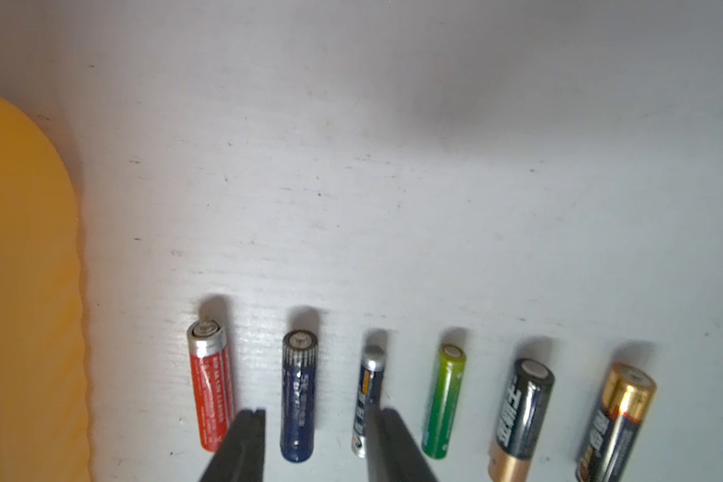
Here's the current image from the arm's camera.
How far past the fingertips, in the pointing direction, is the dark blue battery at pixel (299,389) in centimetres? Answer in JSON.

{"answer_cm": 4.7}

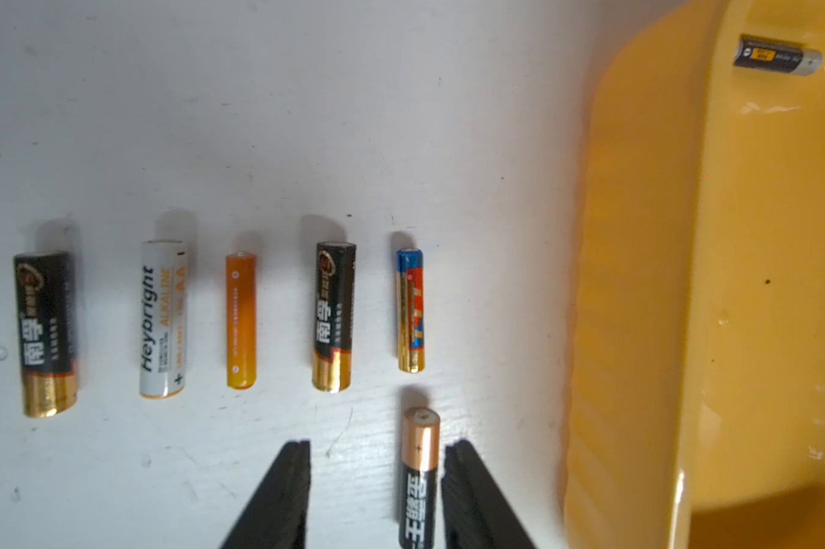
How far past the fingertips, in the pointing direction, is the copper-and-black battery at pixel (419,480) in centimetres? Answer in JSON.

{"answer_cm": 3.3}

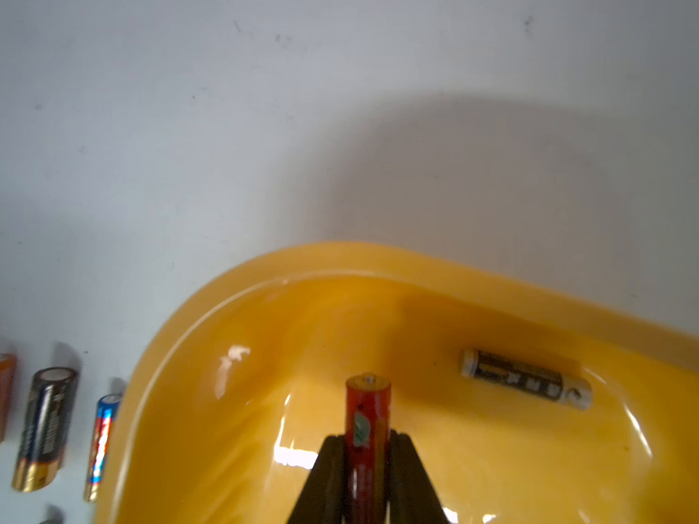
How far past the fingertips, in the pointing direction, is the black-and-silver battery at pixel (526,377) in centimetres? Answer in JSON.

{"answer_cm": 1.7}

